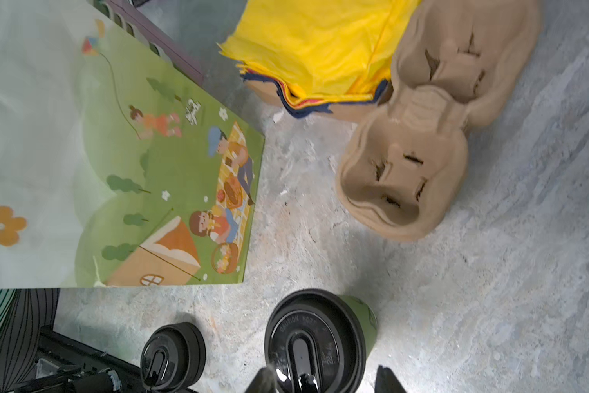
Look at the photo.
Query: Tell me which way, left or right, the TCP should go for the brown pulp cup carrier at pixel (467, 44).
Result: right
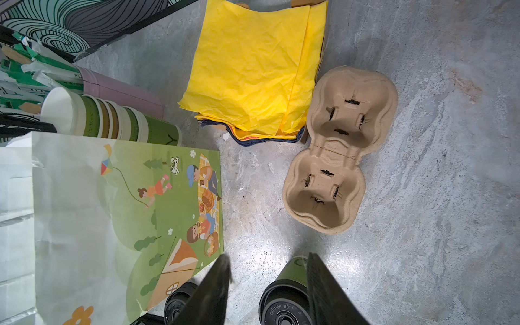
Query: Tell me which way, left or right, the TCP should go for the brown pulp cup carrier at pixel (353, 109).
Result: right
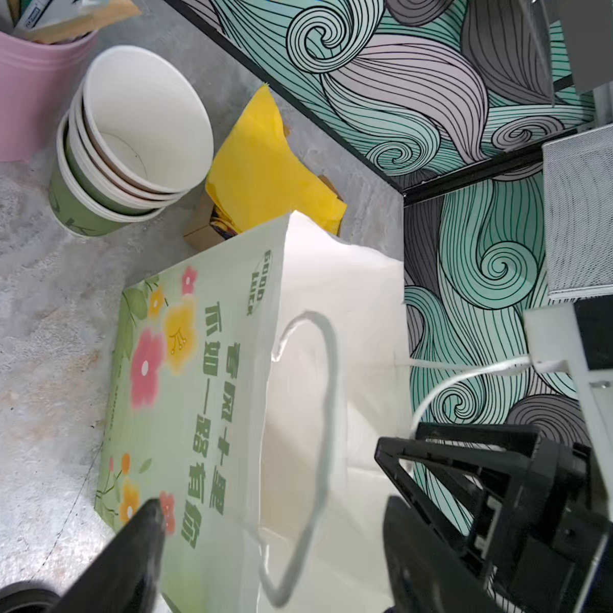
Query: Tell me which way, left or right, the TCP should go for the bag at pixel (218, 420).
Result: left
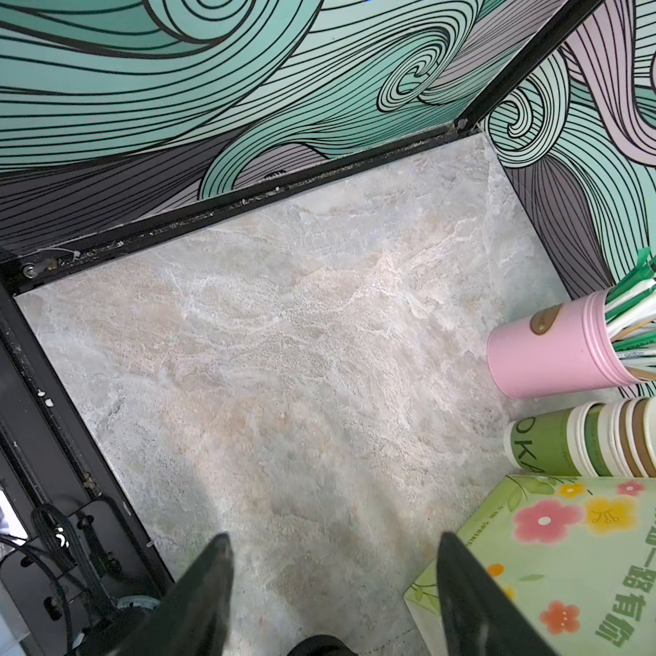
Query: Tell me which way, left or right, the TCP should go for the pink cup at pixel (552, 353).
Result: right
